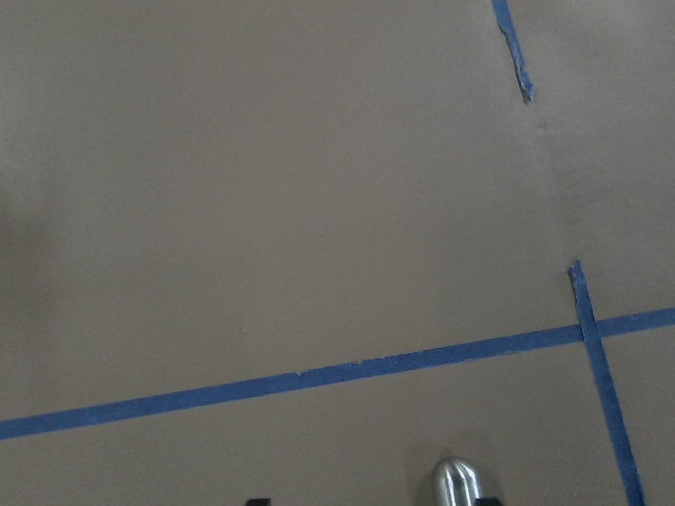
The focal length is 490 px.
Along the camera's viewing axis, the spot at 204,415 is 264 mm out.
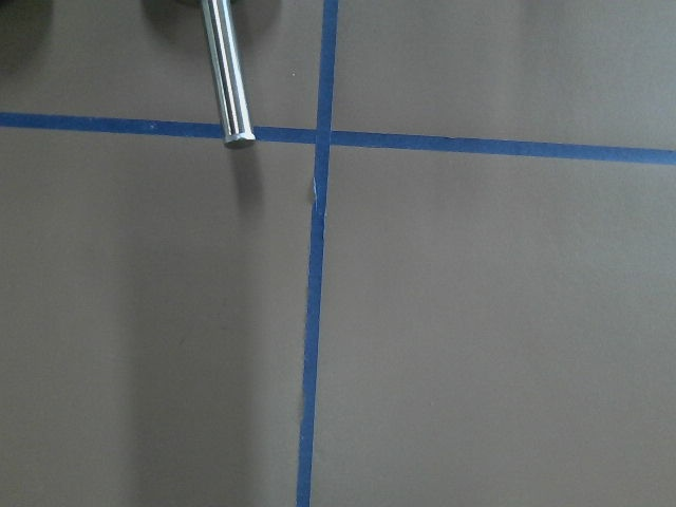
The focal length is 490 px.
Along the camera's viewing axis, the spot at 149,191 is 340 mm out.
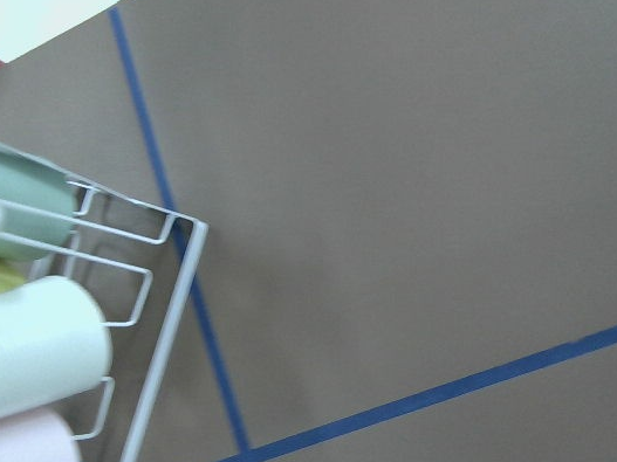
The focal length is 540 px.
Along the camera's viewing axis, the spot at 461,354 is 348 mm out.
